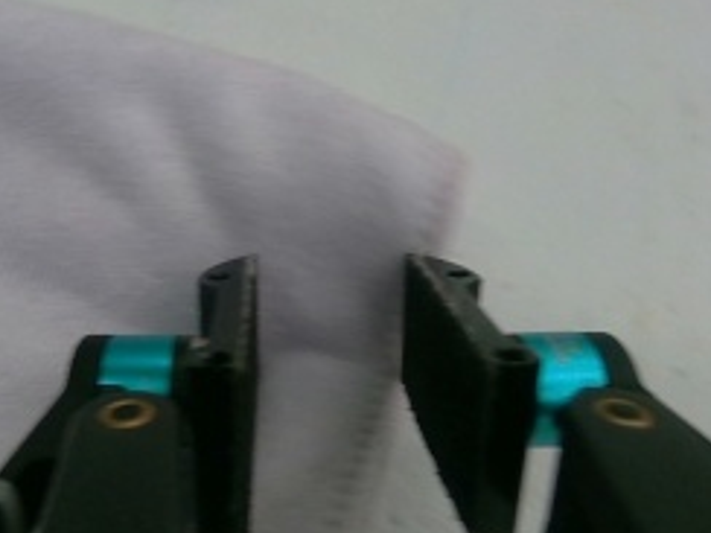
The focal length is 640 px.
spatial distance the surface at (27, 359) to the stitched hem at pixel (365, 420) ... 6 cm
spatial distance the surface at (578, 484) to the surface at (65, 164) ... 10 cm
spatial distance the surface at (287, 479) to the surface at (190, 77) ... 8 cm
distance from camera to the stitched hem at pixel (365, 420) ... 10 cm
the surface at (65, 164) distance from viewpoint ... 12 cm
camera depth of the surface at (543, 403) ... 8 cm
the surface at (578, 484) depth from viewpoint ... 7 cm
